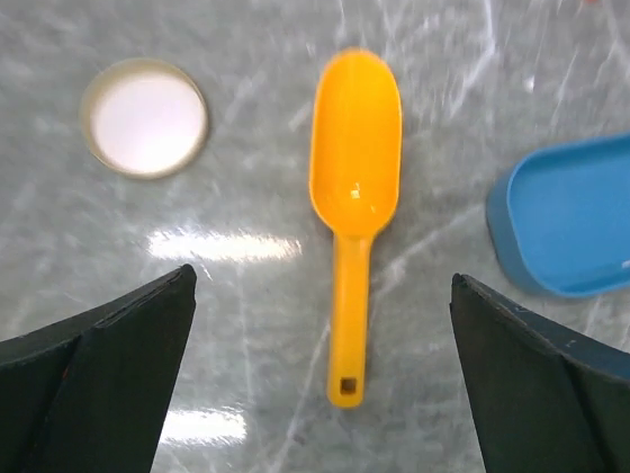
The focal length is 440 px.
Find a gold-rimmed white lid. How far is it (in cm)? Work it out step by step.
Pixel: (143, 110)
Edge pixels: (85, 137), (203, 98)
Span in pixels = √((203 − 85)² + (137 − 98)²) = 124 px
Actual span ≈ 8.7 cm
Depth = focal length × actual span ÷ span in pixels = 440 × 8.7 ÷ 124 = 30.9 cm
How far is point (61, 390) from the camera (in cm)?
7.6
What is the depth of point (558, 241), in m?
0.329
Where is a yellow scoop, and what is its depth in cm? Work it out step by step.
Pixel: (356, 155)
Edge pixels: (340, 407), (362, 50)
Span in pixels = √((362 − 340)² + (407 − 50)²) = 358 px
Actual span ≈ 23.0 cm
Depth = focal length × actual span ÷ span in pixels = 440 × 23.0 ÷ 358 = 28.3 cm
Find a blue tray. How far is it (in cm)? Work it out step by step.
Pixel: (591, 217)
Edge pixels: (588, 139), (616, 288)
Span in pixels = √((616 − 588)² + (288 − 139)²) = 152 px
Actual span ≈ 11.0 cm
Depth = focal length × actual span ÷ span in pixels = 440 × 11.0 ÷ 152 = 31.8 cm
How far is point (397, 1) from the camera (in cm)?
35.5
